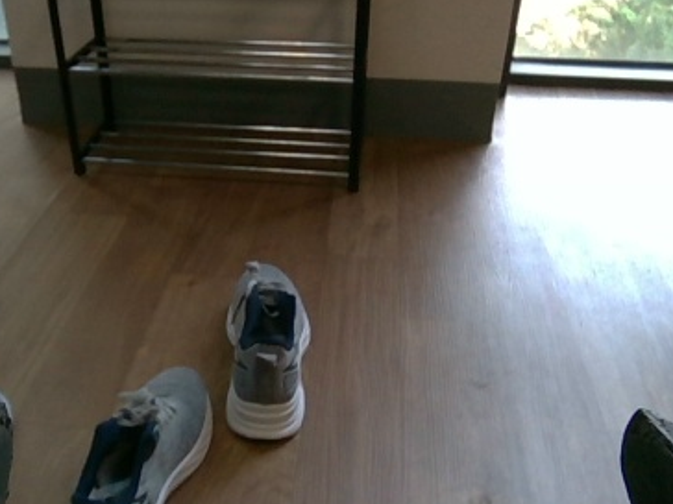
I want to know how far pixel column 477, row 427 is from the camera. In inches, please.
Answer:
About 33 inches from the camera.
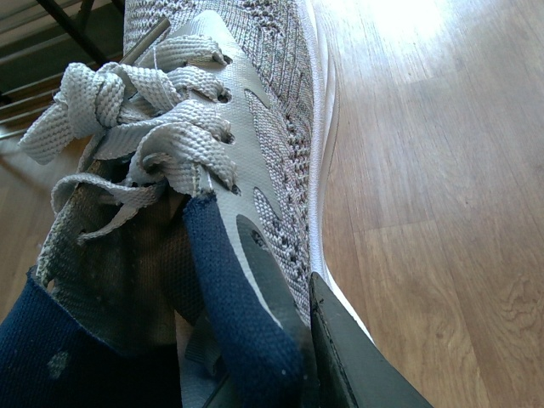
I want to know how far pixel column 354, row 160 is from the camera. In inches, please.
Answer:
About 22 inches from the camera.
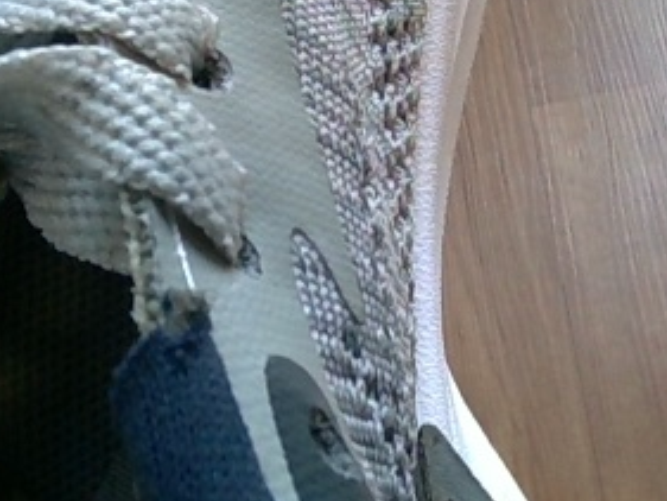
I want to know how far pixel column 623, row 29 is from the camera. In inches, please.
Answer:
About 23 inches from the camera.
